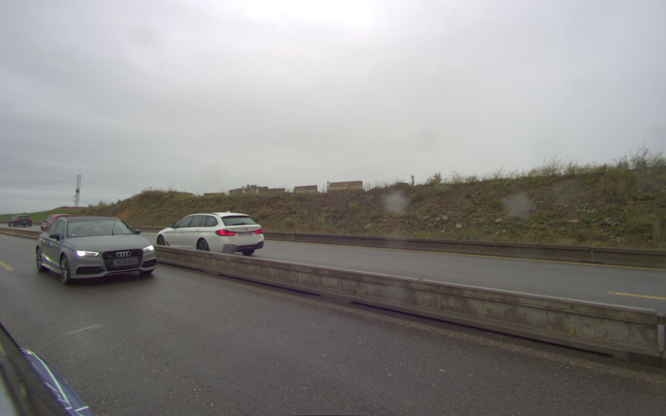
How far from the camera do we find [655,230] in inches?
555

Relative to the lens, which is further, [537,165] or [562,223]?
[537,165]

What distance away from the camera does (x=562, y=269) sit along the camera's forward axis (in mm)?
9807

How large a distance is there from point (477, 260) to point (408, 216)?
11976 millimetres

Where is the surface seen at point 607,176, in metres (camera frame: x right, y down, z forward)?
(14.41, -1.53, 17.85)

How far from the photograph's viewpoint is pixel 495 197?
2031 cm

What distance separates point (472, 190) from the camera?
2178cm

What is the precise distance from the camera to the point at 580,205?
17.0 meters

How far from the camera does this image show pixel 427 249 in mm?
12796

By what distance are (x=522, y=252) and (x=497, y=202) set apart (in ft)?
32.3

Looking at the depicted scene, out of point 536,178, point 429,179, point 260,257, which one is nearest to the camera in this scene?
point 260,257

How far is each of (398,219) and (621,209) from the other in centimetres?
1114

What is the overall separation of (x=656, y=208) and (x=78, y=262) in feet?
69.2

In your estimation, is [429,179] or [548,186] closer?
[548,186]

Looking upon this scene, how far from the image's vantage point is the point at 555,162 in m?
19.8

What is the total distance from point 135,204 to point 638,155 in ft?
167

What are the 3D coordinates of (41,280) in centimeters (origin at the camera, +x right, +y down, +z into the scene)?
(-661, 165, 798)

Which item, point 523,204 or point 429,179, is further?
point 429,179

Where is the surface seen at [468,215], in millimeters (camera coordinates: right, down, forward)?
(8125, 459, 20010)

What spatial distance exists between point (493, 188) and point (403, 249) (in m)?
10.7

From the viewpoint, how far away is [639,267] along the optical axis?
8.67 meters

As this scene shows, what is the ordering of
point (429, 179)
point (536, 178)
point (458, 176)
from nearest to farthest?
point (536, 178)
point (458, 176)
point (429, 179)

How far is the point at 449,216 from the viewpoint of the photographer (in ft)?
67.1
